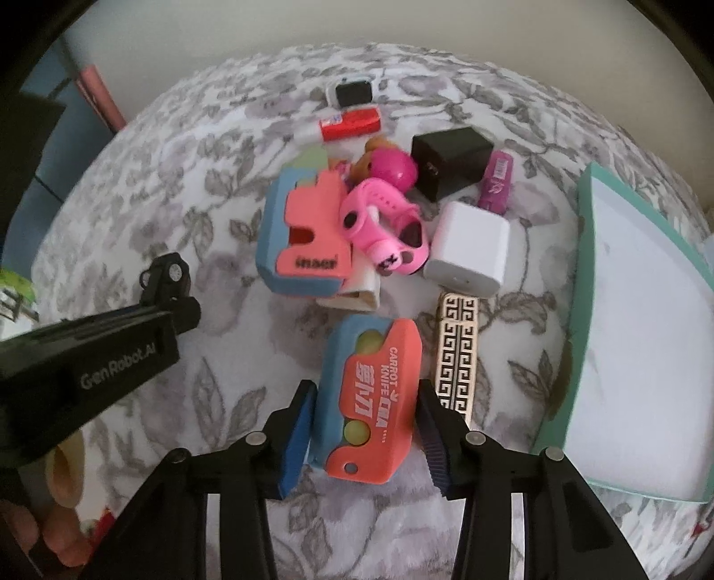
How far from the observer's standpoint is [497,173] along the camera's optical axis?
0.166 meters

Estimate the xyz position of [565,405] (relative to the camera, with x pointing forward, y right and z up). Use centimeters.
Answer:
(10.2, 10.0, -4.5)

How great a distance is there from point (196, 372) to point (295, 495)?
96 mm

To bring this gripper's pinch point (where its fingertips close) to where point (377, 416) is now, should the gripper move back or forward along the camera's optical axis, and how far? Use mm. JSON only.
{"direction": "back", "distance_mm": 28}

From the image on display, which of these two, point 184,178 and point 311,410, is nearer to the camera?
point 311,410

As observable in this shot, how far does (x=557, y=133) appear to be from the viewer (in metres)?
0.192

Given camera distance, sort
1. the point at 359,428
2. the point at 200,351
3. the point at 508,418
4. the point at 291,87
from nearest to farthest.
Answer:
the point at 359,428
the point at 508,418
the point at 200,351
the point at 291,87

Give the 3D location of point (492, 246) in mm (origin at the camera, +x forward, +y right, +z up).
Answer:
(130, 69, 35)

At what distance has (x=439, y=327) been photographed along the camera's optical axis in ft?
0.432

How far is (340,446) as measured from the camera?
10.0 cm

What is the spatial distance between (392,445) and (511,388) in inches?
3.05

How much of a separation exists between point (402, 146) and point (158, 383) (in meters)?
0.260

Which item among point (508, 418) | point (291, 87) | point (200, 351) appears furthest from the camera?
point (291, 87)

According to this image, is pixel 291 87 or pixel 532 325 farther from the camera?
pixel 291 87

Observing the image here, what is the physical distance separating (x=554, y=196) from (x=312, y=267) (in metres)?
0.202

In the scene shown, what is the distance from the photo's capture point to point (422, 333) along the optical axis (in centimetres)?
14.6

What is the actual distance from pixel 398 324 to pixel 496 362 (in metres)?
0.067

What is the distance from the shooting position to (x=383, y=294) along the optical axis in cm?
15.5

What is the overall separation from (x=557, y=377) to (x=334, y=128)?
245mm

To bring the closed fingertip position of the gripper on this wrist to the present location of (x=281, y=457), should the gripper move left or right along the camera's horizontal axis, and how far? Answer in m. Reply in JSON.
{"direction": "left", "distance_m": 0.025}

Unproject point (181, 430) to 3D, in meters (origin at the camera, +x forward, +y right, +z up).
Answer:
(0.137, -0.115, -0.075)

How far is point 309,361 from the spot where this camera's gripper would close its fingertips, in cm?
3.6

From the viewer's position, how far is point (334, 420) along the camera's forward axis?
10.3 cm

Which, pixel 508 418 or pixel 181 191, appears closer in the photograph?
pixel 508 418

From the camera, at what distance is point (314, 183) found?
0.431 feet

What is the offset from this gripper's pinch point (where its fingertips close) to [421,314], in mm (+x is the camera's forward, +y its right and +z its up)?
(20, 32, 36)

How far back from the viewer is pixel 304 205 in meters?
0.121
